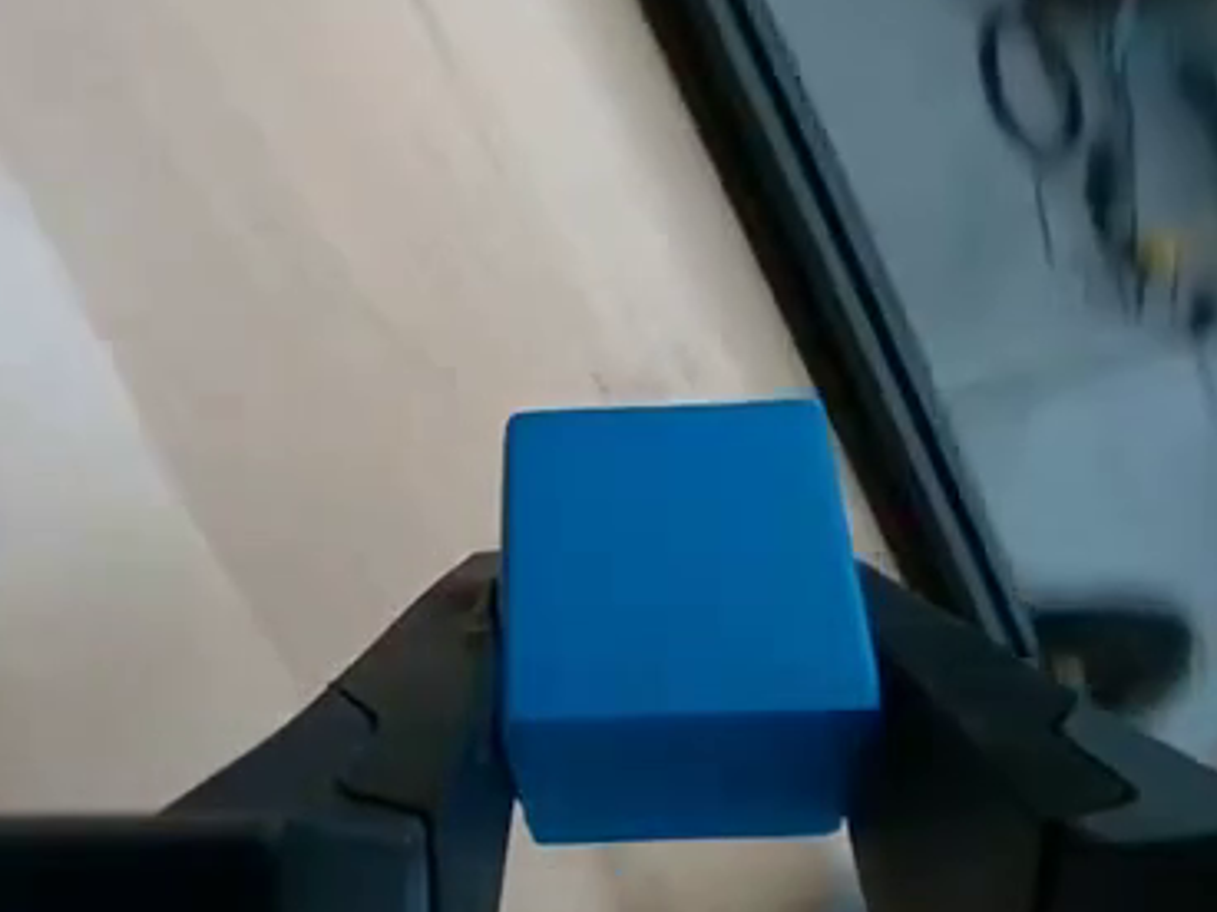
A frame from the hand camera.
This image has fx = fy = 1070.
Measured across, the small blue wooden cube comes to 2.8 cm.
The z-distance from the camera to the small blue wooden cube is 8.4 cm.
